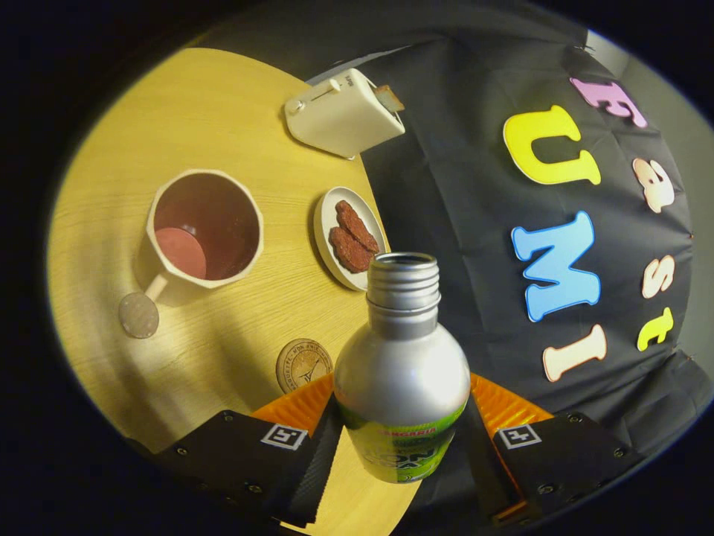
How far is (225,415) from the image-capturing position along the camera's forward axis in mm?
75

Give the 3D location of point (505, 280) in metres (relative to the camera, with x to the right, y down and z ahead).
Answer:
(0.426, 0.038, 0.612)

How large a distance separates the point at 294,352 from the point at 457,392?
21.3cm

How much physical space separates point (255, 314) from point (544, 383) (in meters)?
0.931

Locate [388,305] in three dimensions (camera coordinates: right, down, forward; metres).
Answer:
(0.011, 0.016, 0.087)

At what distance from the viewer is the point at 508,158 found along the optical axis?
1.780 feet

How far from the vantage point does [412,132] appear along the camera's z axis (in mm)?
635

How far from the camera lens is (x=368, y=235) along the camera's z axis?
502 mm

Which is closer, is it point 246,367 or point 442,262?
point 246,367

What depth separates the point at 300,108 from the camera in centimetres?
32.7

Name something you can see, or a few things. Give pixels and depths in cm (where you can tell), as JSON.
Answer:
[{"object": "small white plate", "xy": [328, 220]}, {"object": "wooden table", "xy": [146, 134]}, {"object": "silver metal bottle", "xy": [401, 358], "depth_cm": 8.6}, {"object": "cream cup", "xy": [204, 227]}, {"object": "small round grey disc", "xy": [139, 314]}, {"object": "round cork coaster", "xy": [303, 365], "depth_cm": 25.8}]

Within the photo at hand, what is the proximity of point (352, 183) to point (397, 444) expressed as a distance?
1.964 ft

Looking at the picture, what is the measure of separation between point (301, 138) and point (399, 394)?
48.0cm

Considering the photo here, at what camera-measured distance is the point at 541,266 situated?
1.842ft

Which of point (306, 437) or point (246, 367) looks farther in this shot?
point (246, 367)

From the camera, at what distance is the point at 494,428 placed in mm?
65

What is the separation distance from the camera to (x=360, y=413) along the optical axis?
0.088m

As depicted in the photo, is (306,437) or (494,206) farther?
(494,206)
